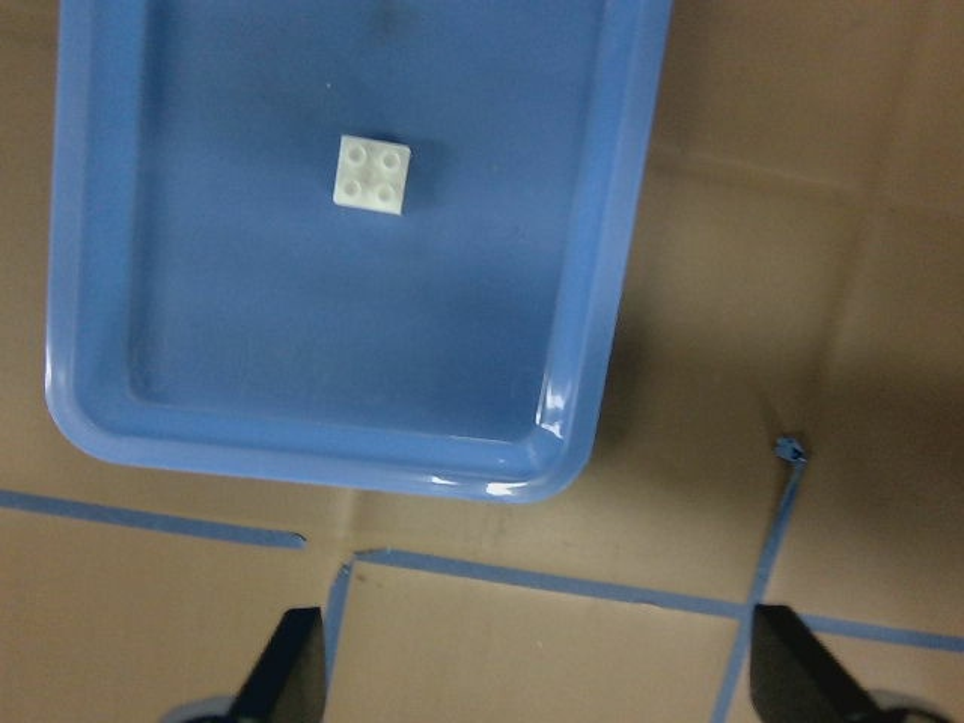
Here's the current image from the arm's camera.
> Measure the width of the white block located at column 372, row 166 from the image. Use centimeters.
Looks like 3.5 centimeters.
> What's the depth to the white block located at column 372, row 166, in centimeters?
The depth is 35.3 centimeters.
